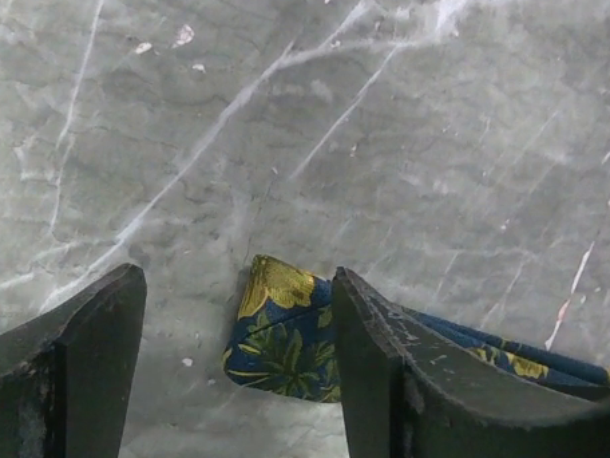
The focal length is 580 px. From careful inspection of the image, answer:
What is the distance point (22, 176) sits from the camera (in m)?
0.155

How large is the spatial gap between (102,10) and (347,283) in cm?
10.3

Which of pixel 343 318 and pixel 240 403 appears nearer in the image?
pixel 343 318

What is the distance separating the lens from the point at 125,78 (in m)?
0.163

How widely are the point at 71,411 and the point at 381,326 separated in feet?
0.174

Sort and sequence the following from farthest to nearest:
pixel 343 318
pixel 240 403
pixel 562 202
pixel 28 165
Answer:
pixel 562 202 → pixel 240 403 → pixel 28 165 → pixel 343 318

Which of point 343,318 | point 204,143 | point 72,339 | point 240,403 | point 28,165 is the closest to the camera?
point 72,339

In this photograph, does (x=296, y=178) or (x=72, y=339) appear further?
(x=296, y=178)

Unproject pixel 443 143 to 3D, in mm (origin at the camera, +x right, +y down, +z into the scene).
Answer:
(50, -31, 214)

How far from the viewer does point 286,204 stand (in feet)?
0.629

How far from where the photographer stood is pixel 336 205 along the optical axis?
200 mm

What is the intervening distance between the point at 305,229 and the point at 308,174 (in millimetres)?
19

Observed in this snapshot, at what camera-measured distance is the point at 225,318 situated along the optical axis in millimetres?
190

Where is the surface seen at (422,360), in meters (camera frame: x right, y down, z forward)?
(0.017, 0.019, 0.087)

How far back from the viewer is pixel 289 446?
0.209 m

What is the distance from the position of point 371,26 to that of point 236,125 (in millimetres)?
58

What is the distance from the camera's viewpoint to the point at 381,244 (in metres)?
0.211

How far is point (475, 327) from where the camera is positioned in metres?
0.236

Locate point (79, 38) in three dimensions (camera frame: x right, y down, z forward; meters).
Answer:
(-0.063, -0.053, 0.155)

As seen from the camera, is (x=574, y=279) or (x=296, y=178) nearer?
(x=296, y=178)

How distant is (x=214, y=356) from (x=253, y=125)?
0.077 m

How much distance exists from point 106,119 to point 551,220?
0.180m

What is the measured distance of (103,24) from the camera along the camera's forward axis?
157 millimetres
